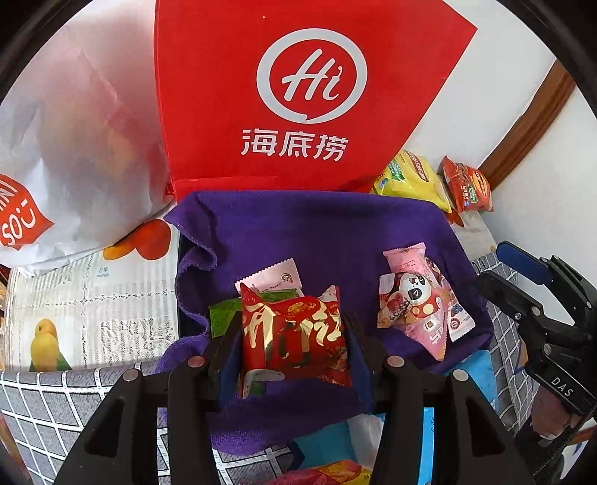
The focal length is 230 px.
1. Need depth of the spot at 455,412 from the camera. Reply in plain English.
The depth of the spot at 455,412 is 4.5 centimetres.
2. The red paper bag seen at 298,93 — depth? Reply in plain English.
The estimated depth of the red paper bag seen at 298,93 from the camera is 13.8 centimetres.
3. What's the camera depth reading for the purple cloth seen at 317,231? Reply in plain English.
The depth of the purple cloth seen at 317,231 is 24.4 centimetres.
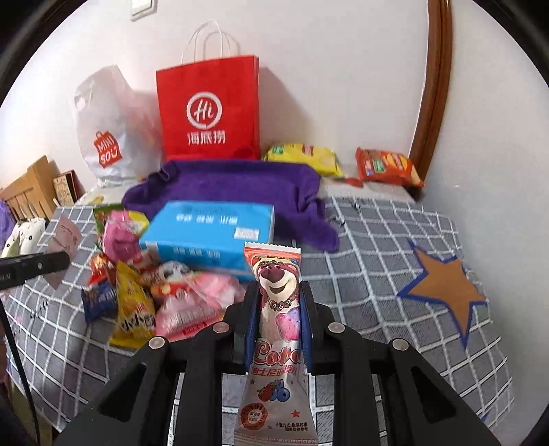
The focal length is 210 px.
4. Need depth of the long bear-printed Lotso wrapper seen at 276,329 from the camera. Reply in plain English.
The depth of the long bear-printed Lotso wrapper seen at 276,329 is 9.0 centimetres.
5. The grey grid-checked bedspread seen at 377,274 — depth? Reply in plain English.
The estimated depth of the grey grid-checked bedspread seen at 377,274 from the camera is 25.2 centimetres.
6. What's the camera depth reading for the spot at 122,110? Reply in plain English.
The depth of the spot at 122,110 is 31.9 centimetres.
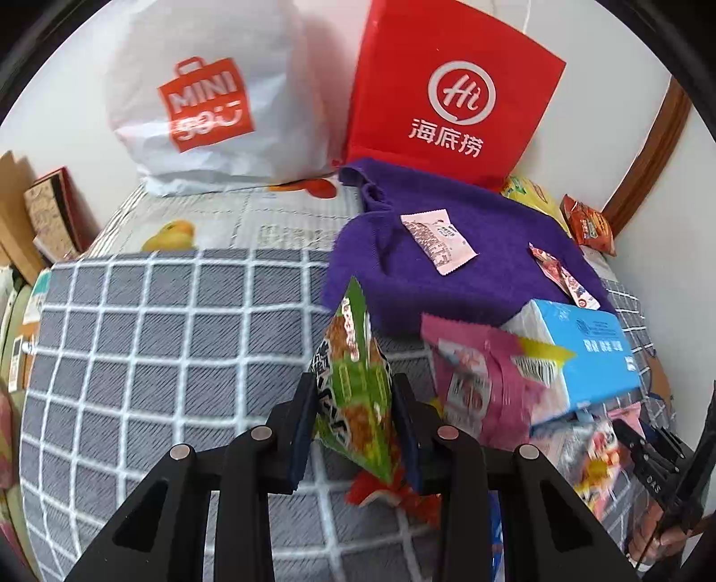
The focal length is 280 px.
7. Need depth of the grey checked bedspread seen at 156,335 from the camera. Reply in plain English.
The depth of the grey checked bedspread seen at 156,335 is 15.4 centimetres.
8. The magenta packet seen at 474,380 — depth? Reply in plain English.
The estimated depth of the magenta packet seen at 474,380 from the camera is 12.3 centimetres.
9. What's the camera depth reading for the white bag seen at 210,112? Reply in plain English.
The depth of the white bag seen at 210,112 is 18.4 centimetres.
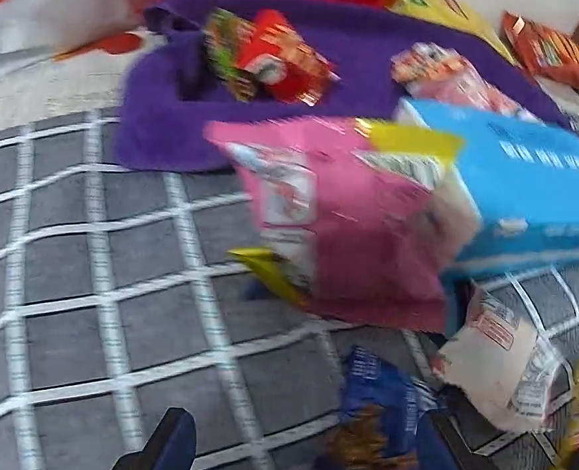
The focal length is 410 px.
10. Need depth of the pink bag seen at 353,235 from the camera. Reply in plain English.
The depth of the pink bag seen at 353,235 is 13.8 centimetres.
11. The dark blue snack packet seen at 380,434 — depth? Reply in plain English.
The estimated depth of the dark blue snack packet seen at 380,434 from the camera is 12.7 centimetres.
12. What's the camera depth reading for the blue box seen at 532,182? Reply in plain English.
The depth of the blue box seen at 532,182 is 17.6 centimetres.
